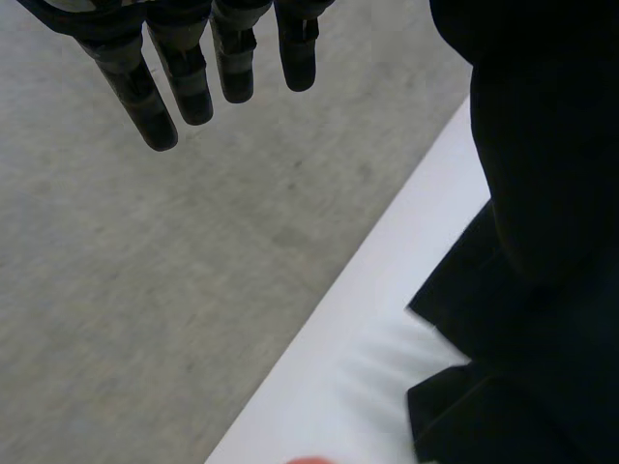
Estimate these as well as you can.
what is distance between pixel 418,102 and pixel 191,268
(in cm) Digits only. 50.8
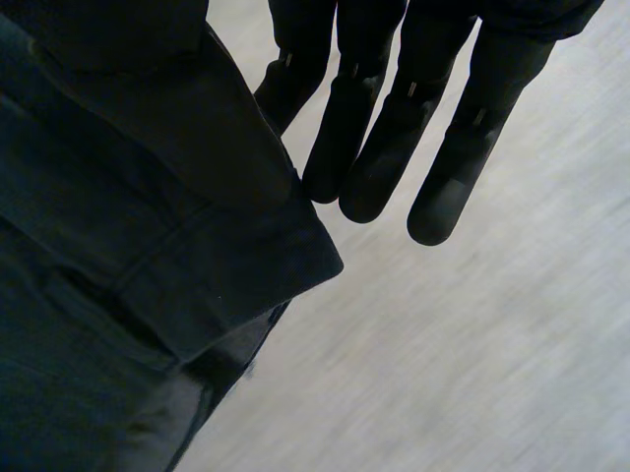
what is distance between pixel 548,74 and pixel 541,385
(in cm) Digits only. 47.6
